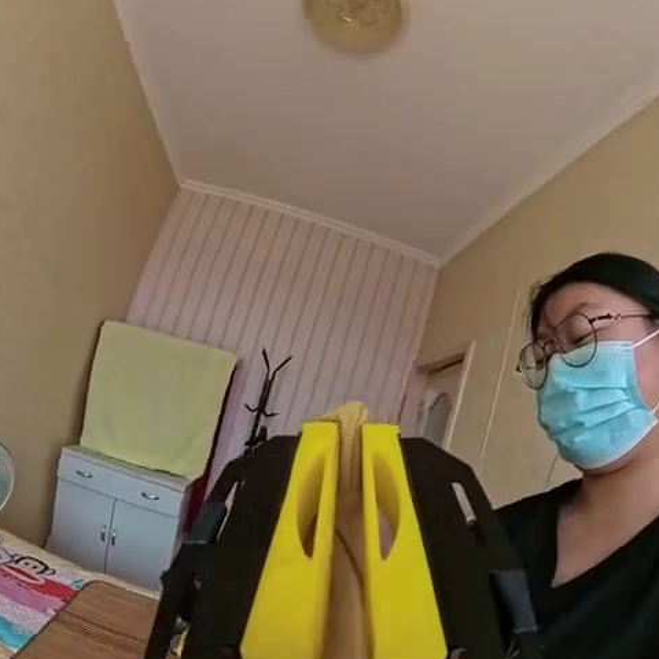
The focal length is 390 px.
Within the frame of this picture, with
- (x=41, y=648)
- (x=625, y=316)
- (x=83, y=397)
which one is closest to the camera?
(x=625, y=316)

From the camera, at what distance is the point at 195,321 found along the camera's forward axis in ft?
10.654

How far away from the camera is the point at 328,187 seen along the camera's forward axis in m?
3.214

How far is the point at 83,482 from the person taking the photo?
2.316m

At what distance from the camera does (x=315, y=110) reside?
2.509 metres

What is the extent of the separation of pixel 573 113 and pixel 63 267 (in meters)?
3.160

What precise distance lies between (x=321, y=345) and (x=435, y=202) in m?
1.500

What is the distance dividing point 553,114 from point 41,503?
4132 mm

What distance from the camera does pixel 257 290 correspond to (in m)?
3.383

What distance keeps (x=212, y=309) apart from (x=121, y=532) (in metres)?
1.922

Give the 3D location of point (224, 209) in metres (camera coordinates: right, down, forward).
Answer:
(-0.973, -1.147, 3.554)

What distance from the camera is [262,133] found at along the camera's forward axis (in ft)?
9.233

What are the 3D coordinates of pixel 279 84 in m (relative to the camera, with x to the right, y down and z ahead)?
(-0.341, -1.642, 2.355)

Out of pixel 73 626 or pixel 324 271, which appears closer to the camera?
pixel 73 626

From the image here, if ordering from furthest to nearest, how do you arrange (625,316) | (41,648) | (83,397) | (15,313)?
(83,397)
(15,313)
(41,648)
(625,316)

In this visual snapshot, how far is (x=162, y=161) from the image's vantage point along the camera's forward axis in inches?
123.32

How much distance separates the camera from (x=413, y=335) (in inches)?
136.37

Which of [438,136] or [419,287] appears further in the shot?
[419,287]

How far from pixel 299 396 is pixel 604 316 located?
2.947m

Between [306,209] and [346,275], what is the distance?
72.9cm

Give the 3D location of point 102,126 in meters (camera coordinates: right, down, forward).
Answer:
(-1.452, -1.389, 2.160)

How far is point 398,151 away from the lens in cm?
263.9
